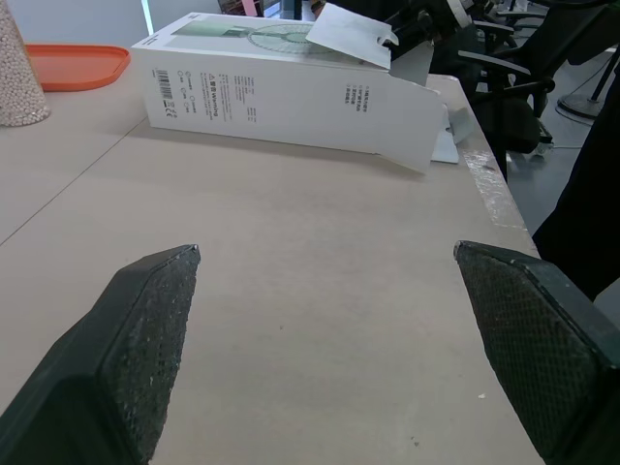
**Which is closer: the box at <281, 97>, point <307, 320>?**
Point <307, 320>

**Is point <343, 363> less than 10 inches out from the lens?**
Yes

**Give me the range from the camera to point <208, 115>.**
Roughly 14.7 inches

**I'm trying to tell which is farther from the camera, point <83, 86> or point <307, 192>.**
Point <83, 86>

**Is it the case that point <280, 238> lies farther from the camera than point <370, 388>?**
Yes

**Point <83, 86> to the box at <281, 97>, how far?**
Roughly 10.7 inches

